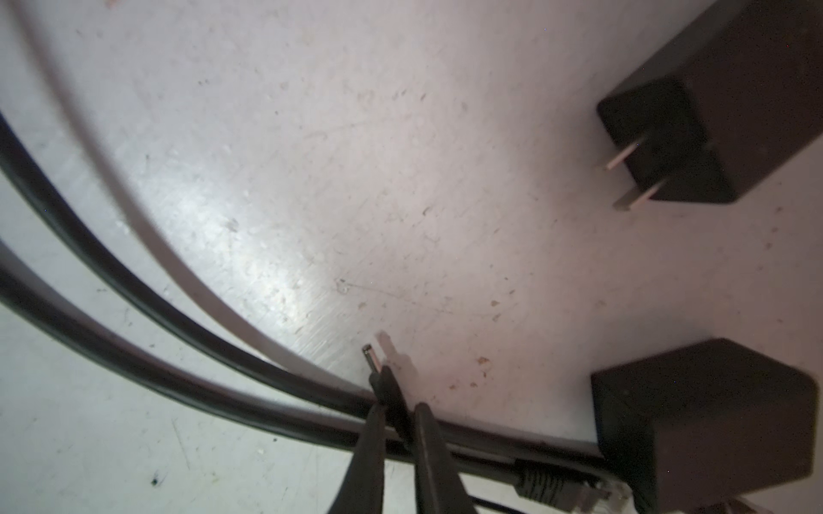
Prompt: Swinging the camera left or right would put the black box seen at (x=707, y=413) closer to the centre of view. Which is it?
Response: Right.

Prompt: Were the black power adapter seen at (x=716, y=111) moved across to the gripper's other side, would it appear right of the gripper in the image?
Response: No.

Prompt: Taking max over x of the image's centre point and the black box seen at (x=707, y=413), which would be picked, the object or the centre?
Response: The object.

